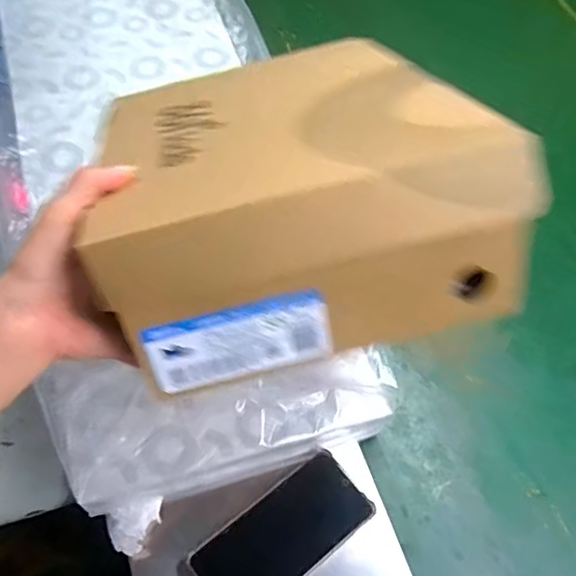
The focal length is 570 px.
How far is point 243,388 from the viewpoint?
1.749 feet

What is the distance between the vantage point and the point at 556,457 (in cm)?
57.6

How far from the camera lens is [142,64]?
2.581ft

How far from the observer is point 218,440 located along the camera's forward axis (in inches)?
20.27

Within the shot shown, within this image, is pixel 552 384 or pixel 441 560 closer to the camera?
pixel 441 560

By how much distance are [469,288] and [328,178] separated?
0.410 ft

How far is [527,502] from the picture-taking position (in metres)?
0.554

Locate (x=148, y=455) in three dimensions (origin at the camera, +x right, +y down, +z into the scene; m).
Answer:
(-0.126, 0.152, 0.501)

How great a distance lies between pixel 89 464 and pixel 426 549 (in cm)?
32.7

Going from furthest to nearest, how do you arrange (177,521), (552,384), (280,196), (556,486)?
(552,384), (556,486), (177,521), (280,196)

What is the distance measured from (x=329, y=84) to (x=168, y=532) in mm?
403

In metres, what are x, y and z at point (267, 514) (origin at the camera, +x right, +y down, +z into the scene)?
(-0.019, 0.205, 0.503)

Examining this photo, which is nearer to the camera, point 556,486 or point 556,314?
point 556,486

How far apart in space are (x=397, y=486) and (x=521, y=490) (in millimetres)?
121

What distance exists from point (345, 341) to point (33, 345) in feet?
0.598

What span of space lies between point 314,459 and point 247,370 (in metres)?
0.211

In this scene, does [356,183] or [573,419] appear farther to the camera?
[573,419]

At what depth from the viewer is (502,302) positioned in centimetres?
35.8

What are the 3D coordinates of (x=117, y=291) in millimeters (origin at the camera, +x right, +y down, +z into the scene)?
(-91, 2, 303)

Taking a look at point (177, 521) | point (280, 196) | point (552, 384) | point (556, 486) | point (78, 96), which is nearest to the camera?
point (280, 196)

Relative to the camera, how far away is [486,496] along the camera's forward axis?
1.835 feet

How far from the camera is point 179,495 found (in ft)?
1.670

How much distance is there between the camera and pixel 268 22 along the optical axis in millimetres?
938
